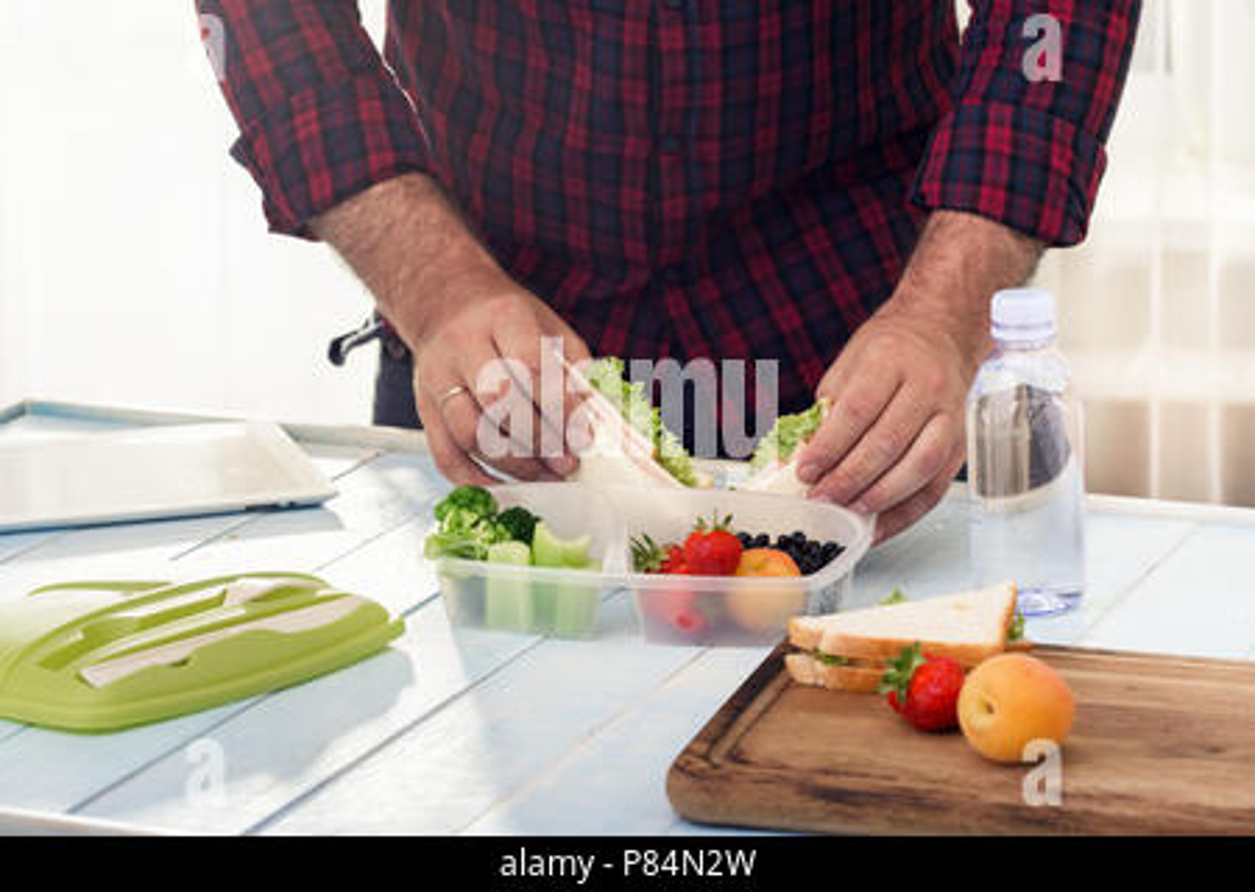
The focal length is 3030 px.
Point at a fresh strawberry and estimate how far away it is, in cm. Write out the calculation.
Pixel: (924, 689)
Opposite edges: (896, 659), (957, 723)
Size in pixels = sqrt((957 - 896)^2 + (723 - 659)^2) = 88 px
Actual size ≈ 3.9 cm
Distance from the camera = focal length * actual size / size in pixels = 3030 * 3.9 / 88 = 134.3 cm
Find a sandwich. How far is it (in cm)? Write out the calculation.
Pixel: (902, 628)
Opposite edges: (785, 659), (1016, 617)
Size in pixels = sqrt((1016 - 785)^2 + (659 - 617)^2) = 235 px
Actual size ≈ 10.9 cm
Distance from the camera = focal length * actual size / size in pixels = 3030 * 10.9 / 235 = 140.5 cm
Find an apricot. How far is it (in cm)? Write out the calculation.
Pixel: (1013, 706)
Opposite edges: (960, 717), (1069, 692)
Size in pixels = sqrt((1069 - 960)^2 + (717 - 692)^2) = 112 px
Actual size ≈ 4.8 cm
Distance from the camera = focal length * actual size / size in pixels = 3030 * 4.8 / 112 = 129.9 cm
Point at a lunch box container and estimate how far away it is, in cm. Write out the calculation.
Pixel: (656, 595)
Opposite edges: (439, 572), (868, 544)
Size in pixels = sqrt((868 - 439)^2 + (572 - 544)^2) = 430 px
Actual size ≈ 21.7 cm
Distance from the camera = focal length * actual size / size in pixels = 3030 * 21.7 / 430 = 152.9 cm
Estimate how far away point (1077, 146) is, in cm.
175.9
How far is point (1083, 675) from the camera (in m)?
1.404
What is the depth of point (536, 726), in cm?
140.1
